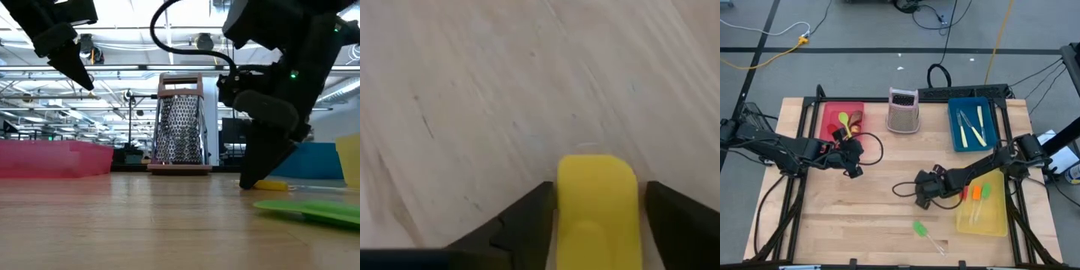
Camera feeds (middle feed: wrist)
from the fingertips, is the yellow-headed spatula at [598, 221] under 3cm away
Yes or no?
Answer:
yes
